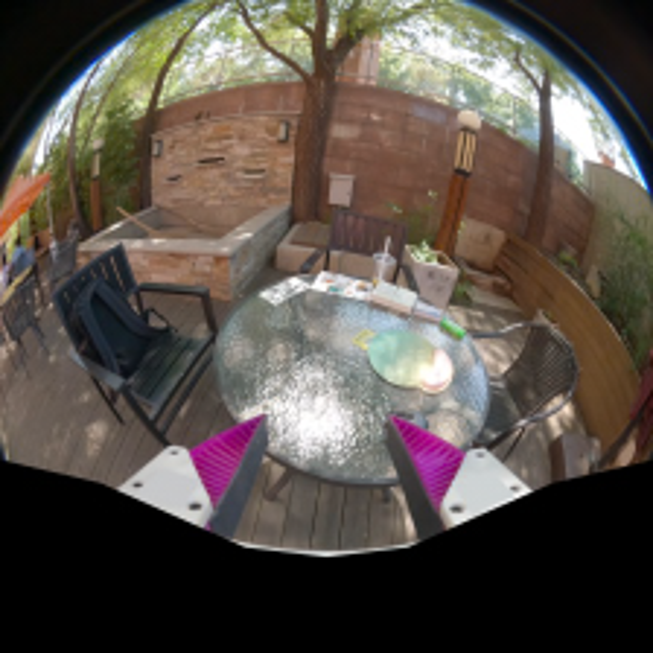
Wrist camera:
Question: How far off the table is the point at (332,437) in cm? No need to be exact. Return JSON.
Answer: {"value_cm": 0}

